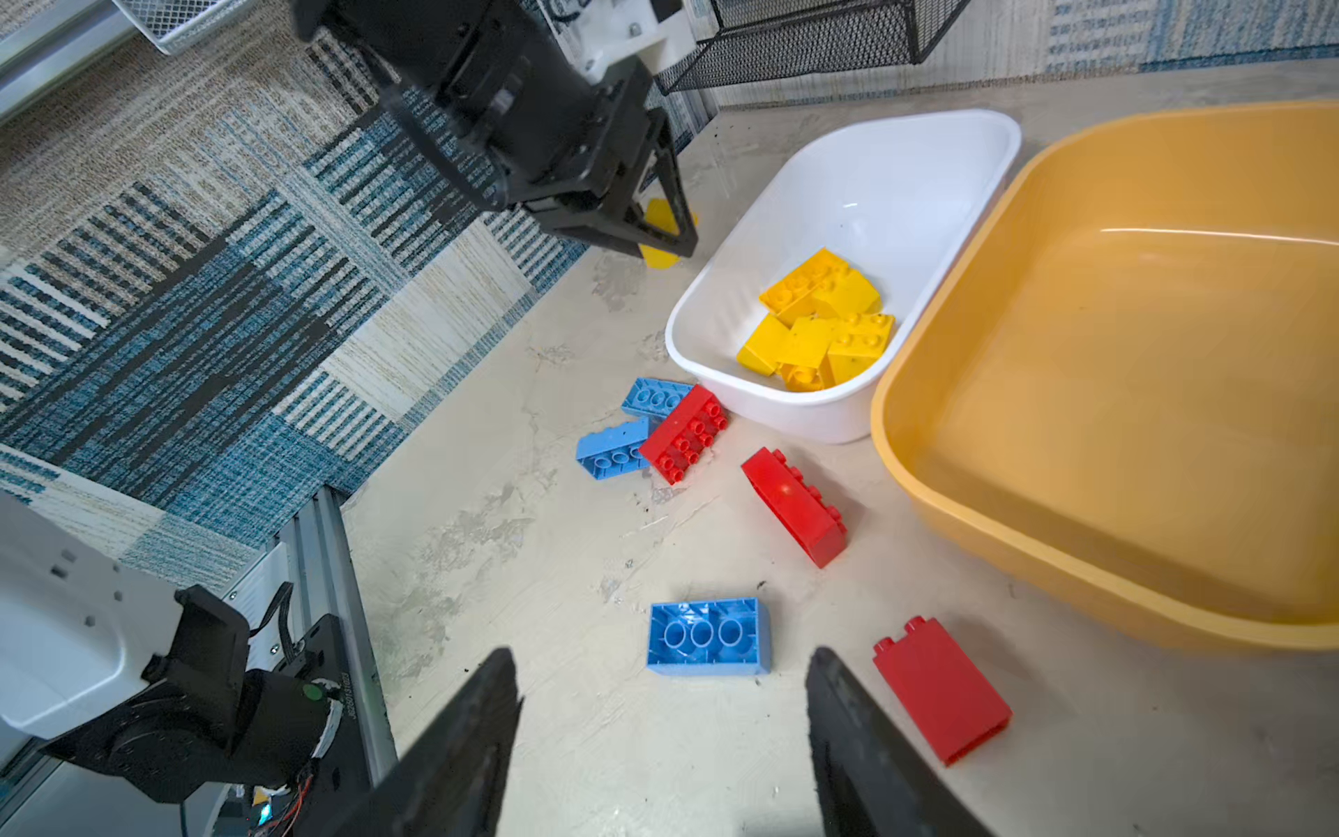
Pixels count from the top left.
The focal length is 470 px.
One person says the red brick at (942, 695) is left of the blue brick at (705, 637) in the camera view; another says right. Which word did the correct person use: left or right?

Right.

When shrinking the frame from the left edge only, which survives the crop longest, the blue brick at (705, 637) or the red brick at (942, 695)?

The red brick.

